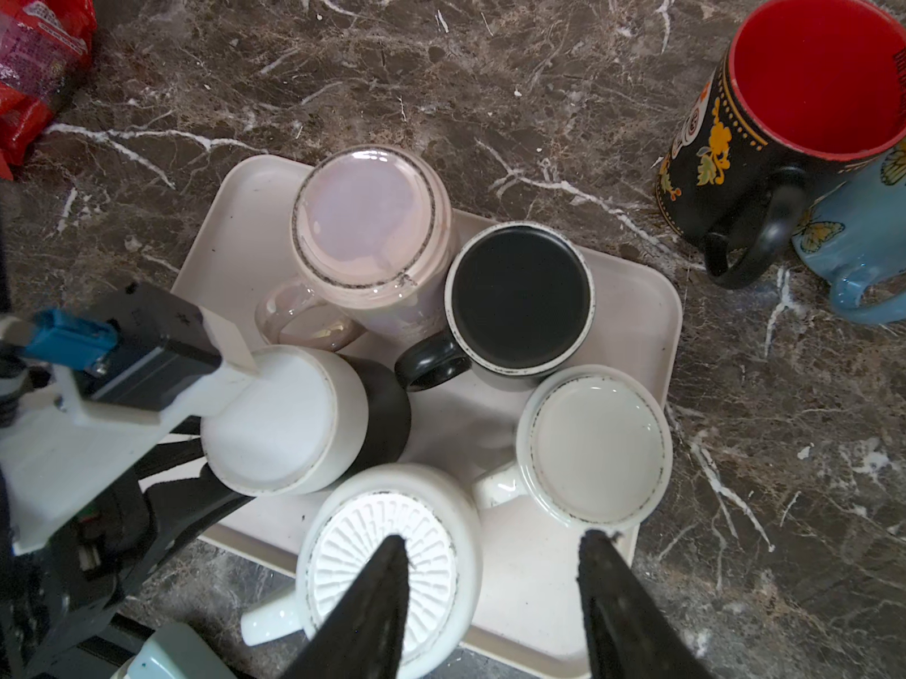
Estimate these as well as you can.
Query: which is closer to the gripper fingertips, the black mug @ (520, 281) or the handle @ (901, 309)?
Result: the black mug
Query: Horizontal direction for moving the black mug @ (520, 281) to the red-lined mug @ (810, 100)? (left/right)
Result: right
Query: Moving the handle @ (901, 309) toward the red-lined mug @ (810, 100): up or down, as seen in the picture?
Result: up
